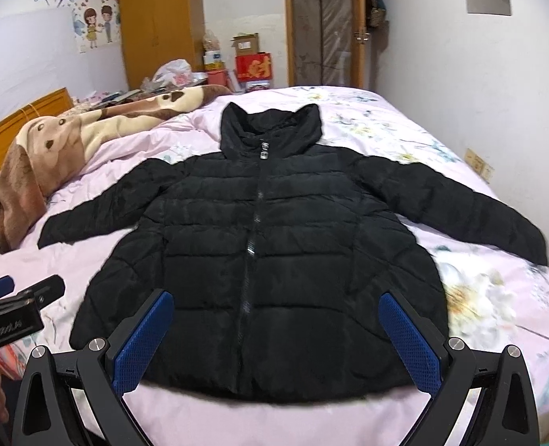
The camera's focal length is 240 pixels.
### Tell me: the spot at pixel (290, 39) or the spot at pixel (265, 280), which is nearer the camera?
The spot at pixel (265, 280) is nearer the lens.

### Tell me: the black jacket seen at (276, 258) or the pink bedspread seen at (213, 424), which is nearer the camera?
The pink bedspread is nearer the lens.

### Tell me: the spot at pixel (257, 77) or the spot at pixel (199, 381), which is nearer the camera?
The spot at pixel (199, 381) is nearer the lens.

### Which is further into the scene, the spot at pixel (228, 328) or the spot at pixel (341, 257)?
That would be the spot at pixel (341, 257).

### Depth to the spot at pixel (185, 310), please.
Maybe 28.0 centimeters.

